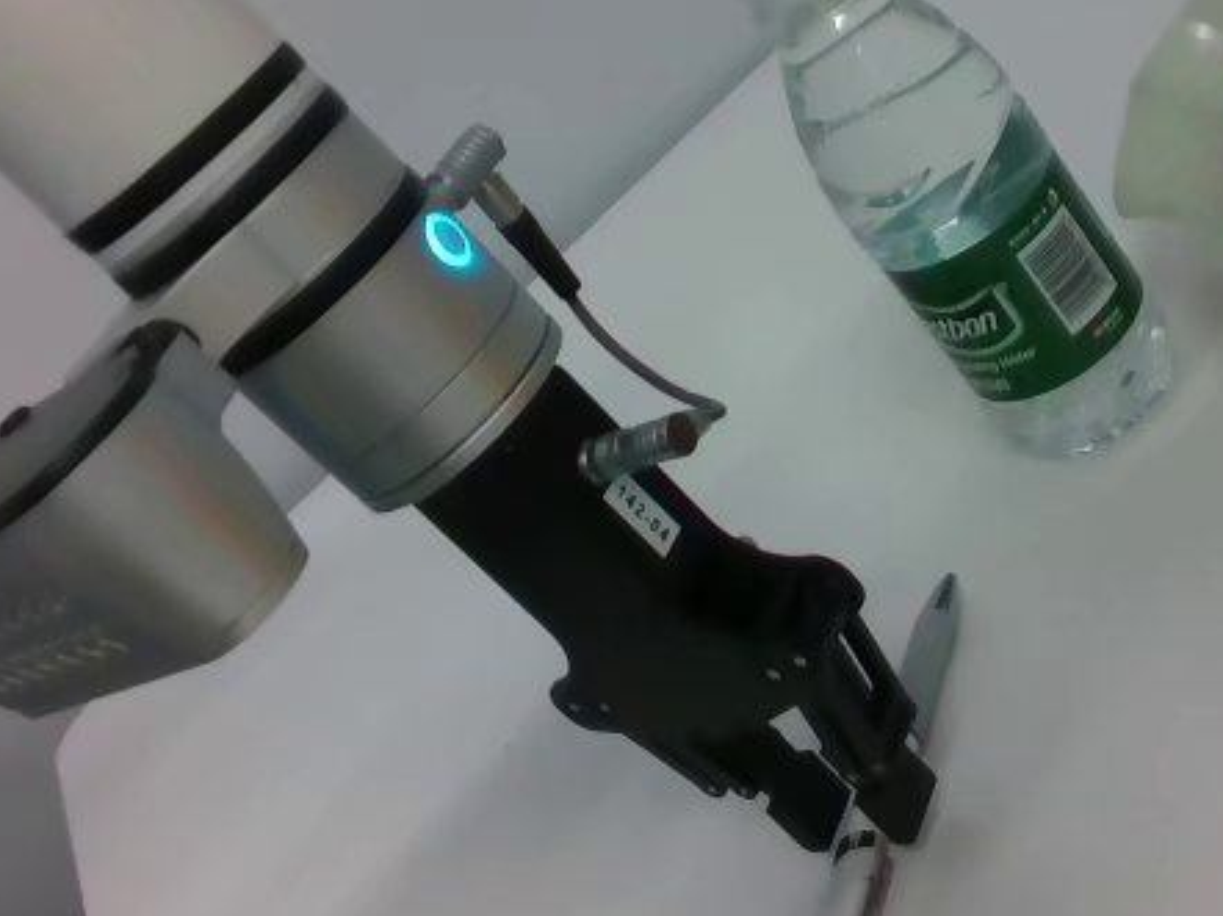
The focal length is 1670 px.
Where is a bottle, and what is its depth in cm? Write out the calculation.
Position in the image: (978, 228)
Edge pixels: (854, 234), (1031, 112)
Span in pixels = sqrt((1031 - 854)^2 + (234 - 112)^2) = 215 px
Real span: about 5.8 cm
Depth = focal length * real span / span in pixels = 1670 * 5.8 / 215 = 45.1 cm
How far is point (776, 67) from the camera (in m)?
0.918
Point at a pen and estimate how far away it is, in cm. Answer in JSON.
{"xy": [864, 864], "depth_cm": 41.4}
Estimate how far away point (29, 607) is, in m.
0.286
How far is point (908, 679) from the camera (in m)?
0.452
